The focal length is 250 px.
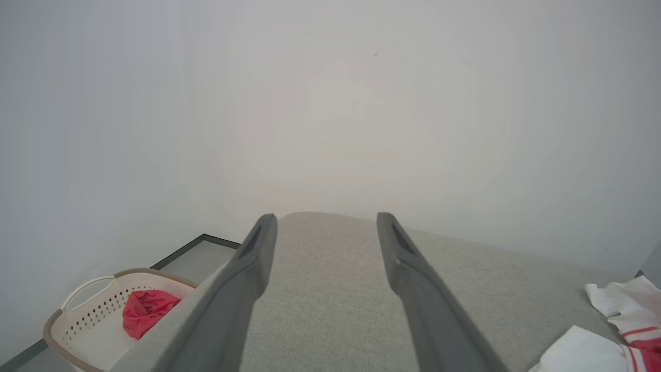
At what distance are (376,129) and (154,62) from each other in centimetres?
66.3

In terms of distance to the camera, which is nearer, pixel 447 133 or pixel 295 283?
pixel 295 283

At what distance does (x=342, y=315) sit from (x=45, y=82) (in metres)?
0.73

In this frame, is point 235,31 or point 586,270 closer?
point 586,270

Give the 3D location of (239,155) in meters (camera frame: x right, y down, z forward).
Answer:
(-0.295, -0.080, 0.854)

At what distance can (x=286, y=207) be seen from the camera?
0.88 m

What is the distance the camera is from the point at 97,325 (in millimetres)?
551

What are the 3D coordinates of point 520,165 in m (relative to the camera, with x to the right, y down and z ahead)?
(0.469, -0.033, 0.606)

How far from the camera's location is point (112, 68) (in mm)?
616

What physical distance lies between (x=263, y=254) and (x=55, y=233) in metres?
0.78

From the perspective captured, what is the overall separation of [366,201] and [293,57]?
455 millimetres

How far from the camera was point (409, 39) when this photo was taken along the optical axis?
0.57 m

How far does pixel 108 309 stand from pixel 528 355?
0.82 meters

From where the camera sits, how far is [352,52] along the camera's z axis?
621 millimetres

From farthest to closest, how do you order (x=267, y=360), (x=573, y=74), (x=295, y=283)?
(x=573, y=74) > (x=295, y=283) > (x=267, y=360)

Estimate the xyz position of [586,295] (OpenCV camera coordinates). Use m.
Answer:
(0.357, 0.161, 0.328)

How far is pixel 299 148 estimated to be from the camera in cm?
77.1

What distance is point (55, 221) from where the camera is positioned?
55.3 centimetres

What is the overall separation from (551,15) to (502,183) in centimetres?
37.3

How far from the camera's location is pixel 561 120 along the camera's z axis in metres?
0.54

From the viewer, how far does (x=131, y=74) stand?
667 mm

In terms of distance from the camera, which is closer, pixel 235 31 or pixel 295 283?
pixel 295 283

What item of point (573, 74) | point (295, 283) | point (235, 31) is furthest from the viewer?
point (235, 31)
